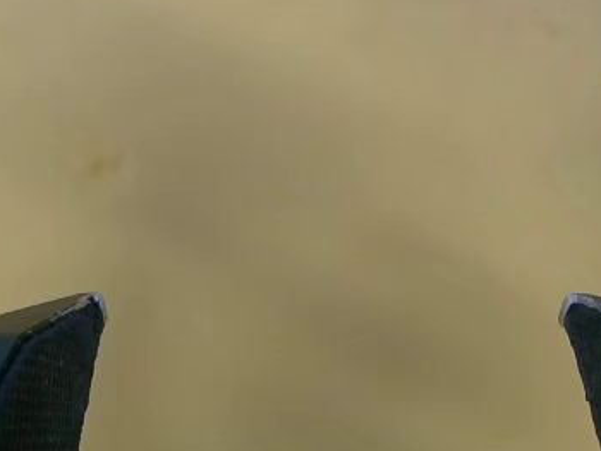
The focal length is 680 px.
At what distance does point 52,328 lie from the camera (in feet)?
0.262

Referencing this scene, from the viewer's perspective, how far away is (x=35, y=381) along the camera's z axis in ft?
0.239

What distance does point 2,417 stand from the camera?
65mm

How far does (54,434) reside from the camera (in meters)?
0.078

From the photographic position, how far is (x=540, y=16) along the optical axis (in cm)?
19.6

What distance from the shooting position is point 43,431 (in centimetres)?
7.5

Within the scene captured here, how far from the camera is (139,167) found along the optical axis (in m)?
0.160

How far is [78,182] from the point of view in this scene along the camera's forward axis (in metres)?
0.157
